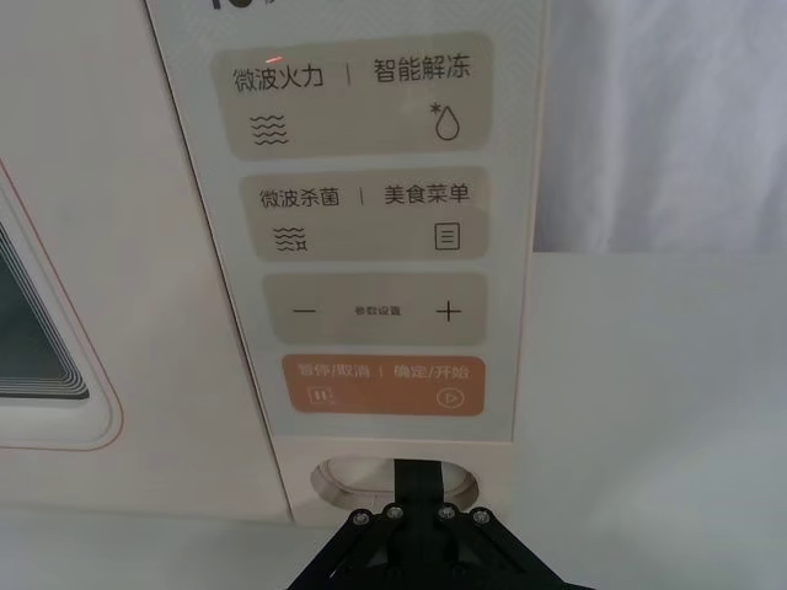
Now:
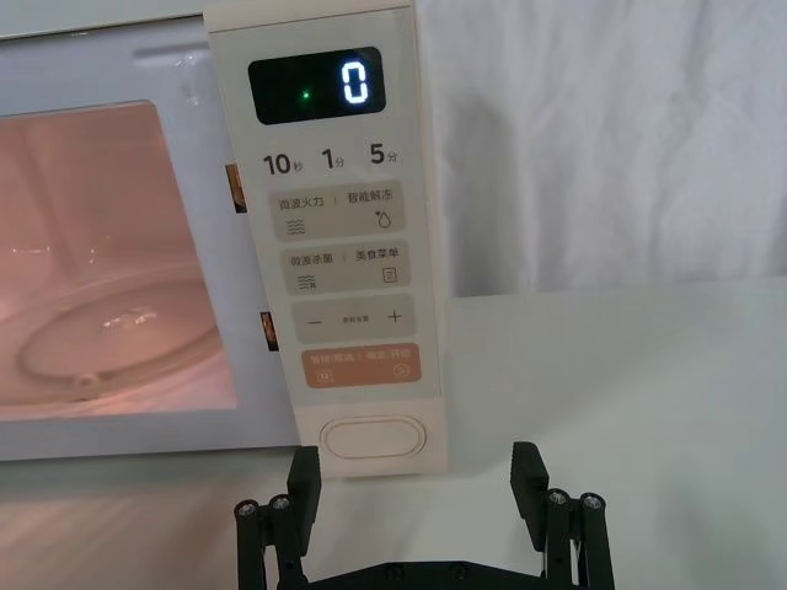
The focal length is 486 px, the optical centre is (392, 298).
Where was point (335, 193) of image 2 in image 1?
[348, 60]
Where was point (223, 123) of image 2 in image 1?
out of view
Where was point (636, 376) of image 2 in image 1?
[772, 391]
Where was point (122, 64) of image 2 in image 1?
out of view
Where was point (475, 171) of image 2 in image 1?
[549, 87]
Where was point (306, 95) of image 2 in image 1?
out of view
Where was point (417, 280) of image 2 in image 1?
[499, 250]
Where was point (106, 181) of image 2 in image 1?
hidden
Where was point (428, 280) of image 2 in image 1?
[521, 252]
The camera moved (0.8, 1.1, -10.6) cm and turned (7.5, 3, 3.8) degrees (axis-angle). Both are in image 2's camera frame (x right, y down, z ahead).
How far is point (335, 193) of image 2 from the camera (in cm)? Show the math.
In image 1: (348, 60)
Lens distortion: small
With the camera's turn undone = (348, 60) rotated by (-7.5, -3, -3.8) degrees = (312, 137)
Parallax in y = 137 - 193 = -56 px
Pixels from centre = 137 - 298 = -161 px
Depth = (focal length * move down - pixels from centre * move ahead) / parallax = (486 * 1.1 - (-161) * (-10.6)) / (-56) = (534.6 - 1706.6) / (-56) = -1172 / (-56) = 20.9 cm
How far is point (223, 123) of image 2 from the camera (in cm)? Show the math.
In image 1: out of view, so can't triangulate
Depth by eye ~ 19.9 cm
